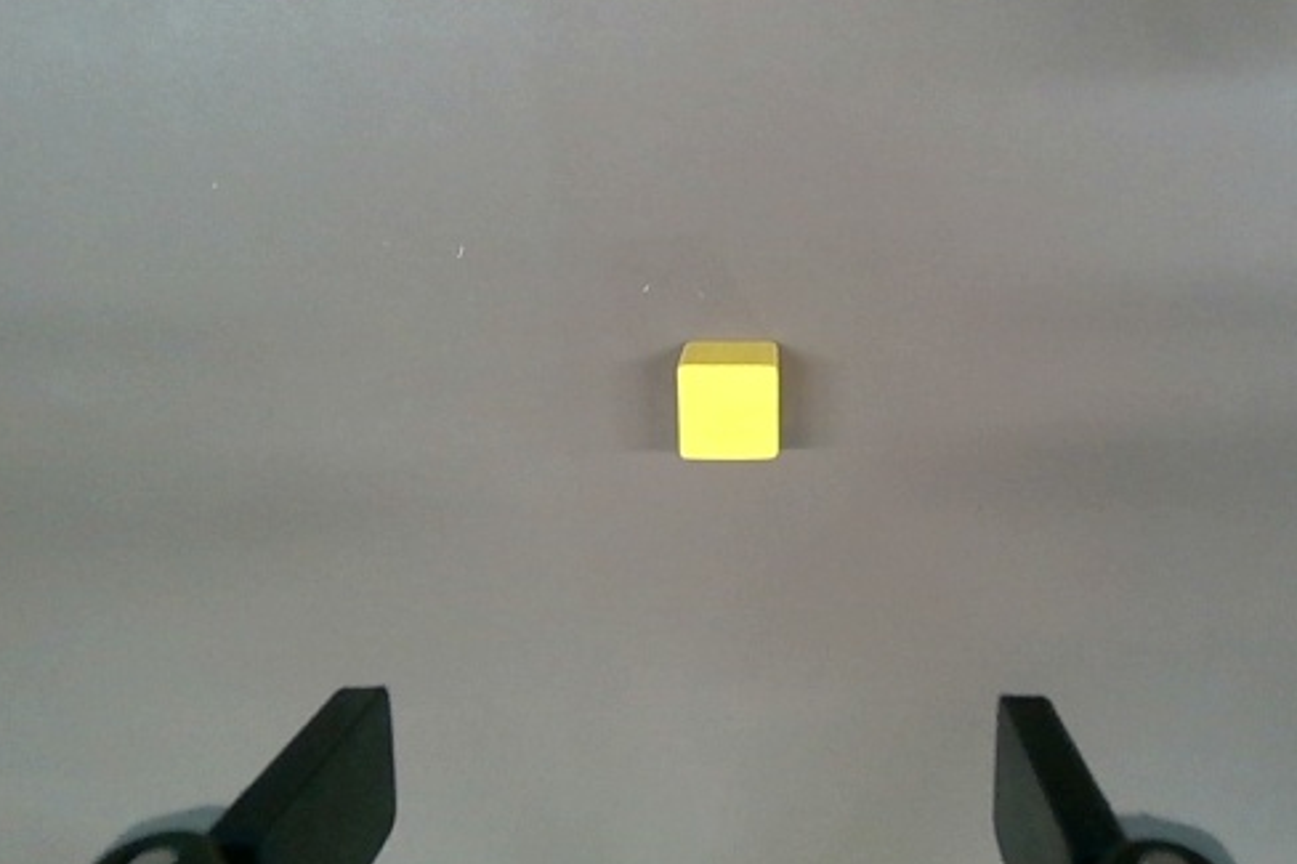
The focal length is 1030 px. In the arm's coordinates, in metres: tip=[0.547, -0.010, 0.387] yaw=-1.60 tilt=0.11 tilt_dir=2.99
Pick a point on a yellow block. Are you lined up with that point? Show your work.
Yellow block: pixel (726, 376)
Spot straight below the gripper: (753, 293)
Offset right in the image ≈ -0.012 m
Offset up in the image ≈ -0.030 m
Image right, in the arm's axes = (cos(yaw), sin(yaw)) = (cos(-1.60), sin(-1.60)) = (-0.029, -1.000)
Image up, in the arm's axes = (-sin(yaw), cos(yaw)) = (1.000, -0.029)
Move = offset right · image right + offset up · image up = -0.012 · (-0.029, -1.000) + (-0.030) · (1.000, -0.029) = (-0.030, 0.013) m
Target = tip + move = (0.547, -0.010) + (-0.030, 0.013) = (0.517, 0.003) m
Length of the move = √((-0.030)² + 0.013²) = 0.033 m
Lined up (within 0.02 m)? 0.033 ≥ 0.02, so no
